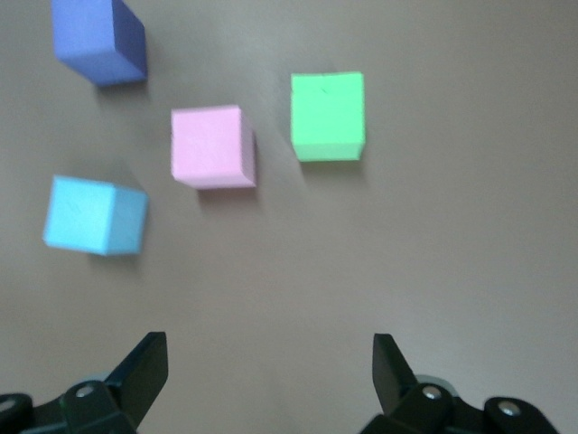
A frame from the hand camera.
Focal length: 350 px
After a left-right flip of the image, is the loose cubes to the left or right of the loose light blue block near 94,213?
Left

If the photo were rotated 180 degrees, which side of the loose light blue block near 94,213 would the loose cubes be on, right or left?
Left

